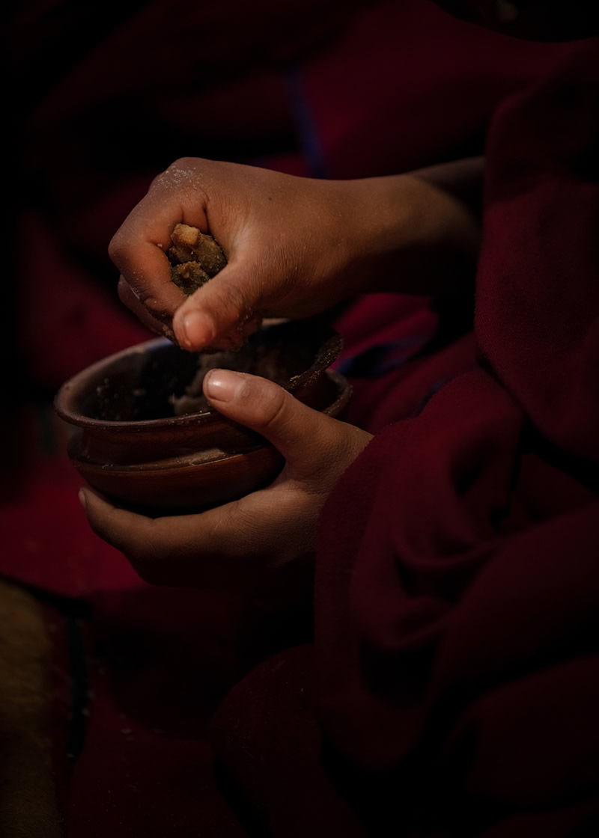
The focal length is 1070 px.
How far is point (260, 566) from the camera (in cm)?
45.1
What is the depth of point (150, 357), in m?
0.53
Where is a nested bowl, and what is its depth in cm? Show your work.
Pixel: (188, 441)
Endpoints: (70, 456), (339, 374)
Apparent span = √((339 − 70)² + (456 − 374)²) = 281 px
Physical span ≈ 11.8 cm
Depth = focal length × physical span ÷ apparent span = 1070 × 11.8 ÷ 281 = 44.9 cm
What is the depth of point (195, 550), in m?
0.44
